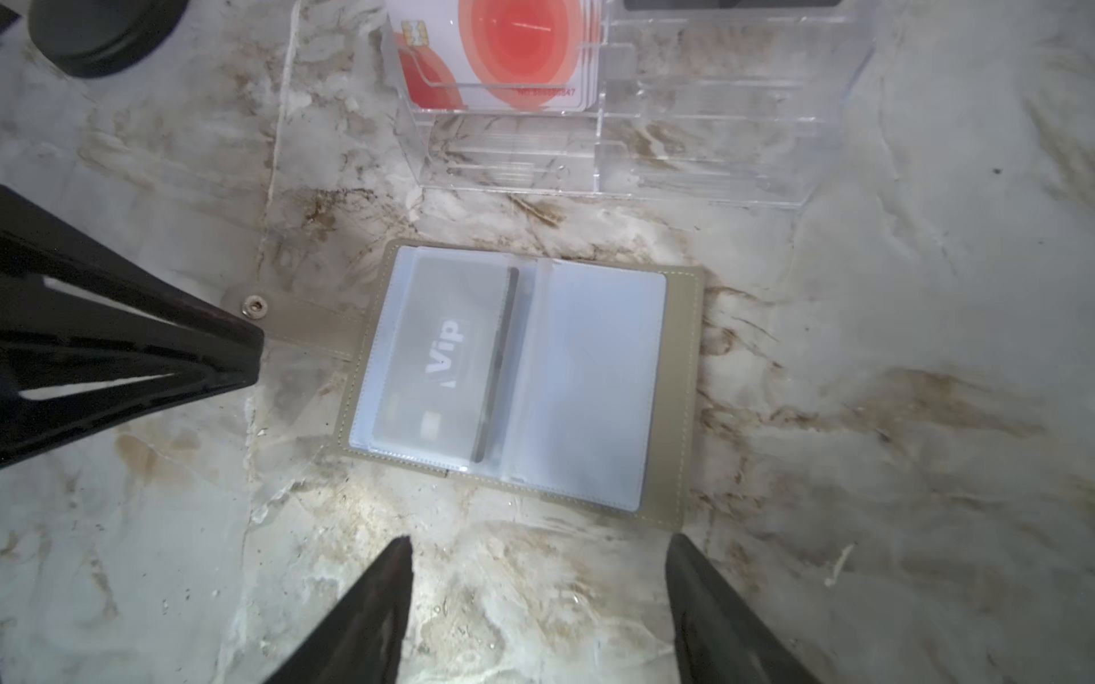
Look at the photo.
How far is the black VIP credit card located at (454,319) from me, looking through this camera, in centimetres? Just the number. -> 18.6
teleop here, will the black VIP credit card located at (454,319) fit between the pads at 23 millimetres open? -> No
